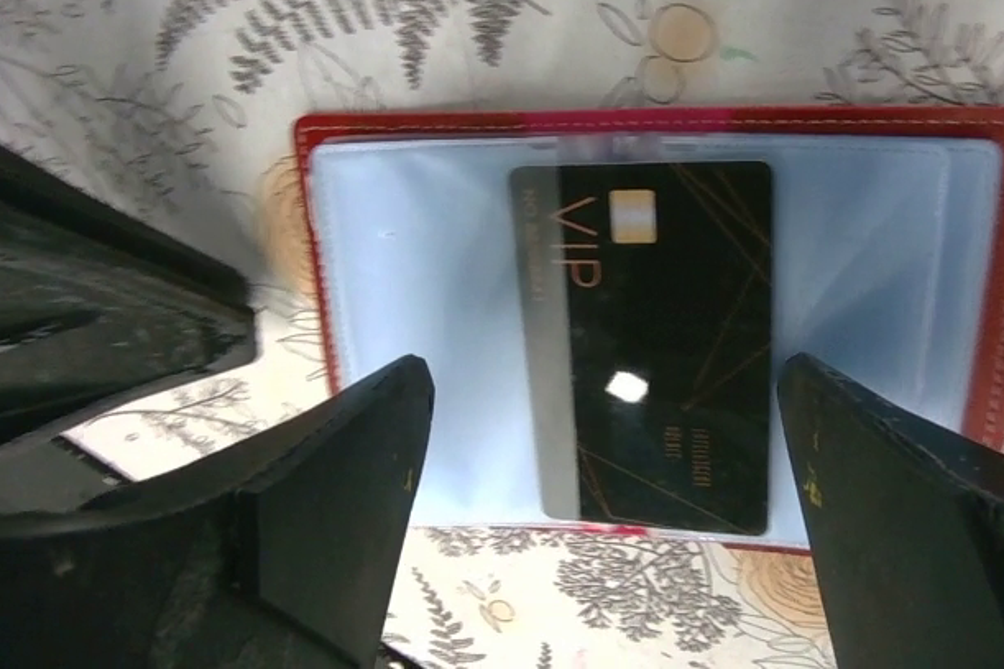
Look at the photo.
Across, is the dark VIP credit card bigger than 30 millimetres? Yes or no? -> Yes
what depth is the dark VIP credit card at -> 146 millimetres
